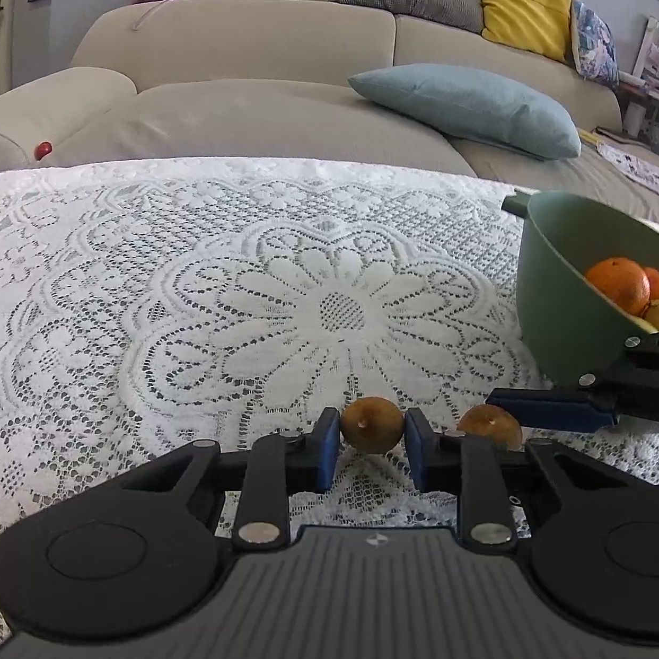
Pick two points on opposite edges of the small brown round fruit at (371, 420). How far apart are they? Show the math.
True size ≈ 2.3 cm
Endpoints: (370, 453), (373, 396)
Size in the image = sqrt((373 - 370)^2 + (453 - 396)^2) = 57 px
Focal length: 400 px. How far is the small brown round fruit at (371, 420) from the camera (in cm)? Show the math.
Depth = focal length * true size / size in the image = 400 * 2.3 / 57 = 16.1 cm
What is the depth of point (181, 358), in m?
0.19
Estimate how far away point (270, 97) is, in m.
0.63
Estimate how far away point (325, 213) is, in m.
0.34
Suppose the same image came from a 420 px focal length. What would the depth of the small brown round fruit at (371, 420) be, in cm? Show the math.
Depth = focal length * true size / size in the image = 420 * 2.3 / 57 = 16.9 cm
